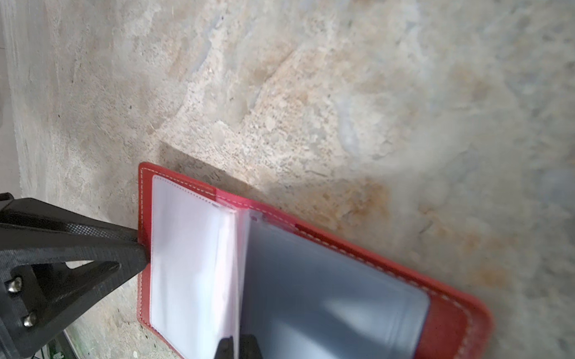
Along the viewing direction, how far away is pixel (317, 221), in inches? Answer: 4.2 inches
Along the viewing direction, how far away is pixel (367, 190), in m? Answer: 0.097 metres
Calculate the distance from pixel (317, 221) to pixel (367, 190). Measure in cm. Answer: 2.2 centimetres
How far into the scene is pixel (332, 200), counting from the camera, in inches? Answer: 4.1 inches
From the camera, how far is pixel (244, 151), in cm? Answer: 12.4 centimetres
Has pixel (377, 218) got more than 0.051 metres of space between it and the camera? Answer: yes
